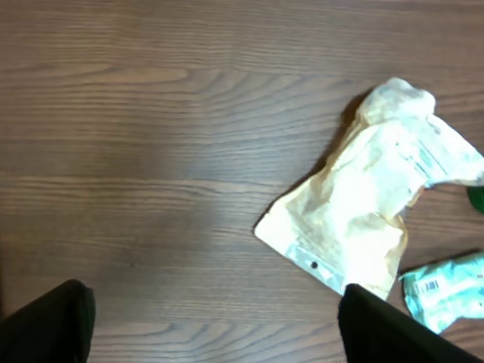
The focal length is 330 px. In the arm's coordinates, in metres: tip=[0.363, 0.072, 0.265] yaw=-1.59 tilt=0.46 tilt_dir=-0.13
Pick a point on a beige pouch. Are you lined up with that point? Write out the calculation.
Beige pouch: pixel (331, 225)
Going straight down, the gripper lands at: (197, 213)
Error right in the image ≈ 0.137 m
Error up in the image ≈ -0.008 m
Image right, in the arm's axes = (cos(yaw), sin(yaw)) = (cos(-1.59), sin(-1.59)) = (-0.019, -1.000)
Image up, in the arm's axes = (-sin(yaw), cos(yaw)) = (1.000, -0.019)
Move = error right · image right + error up · image up = 0.137 · (-0.019, -1.000) + (-0.008) · (1.000, -0.019) = (-0.011, -0.137) m
Target = tip + move = (0.363, 0.072) + (-0.011, -0.137) = (0.352, -0.065) m
Distance to move = √((-0.011)² + (-0.137)²) = 0.137 m
Lined up (within 0.02 m)? 0.137 ≥ 0.02, so no
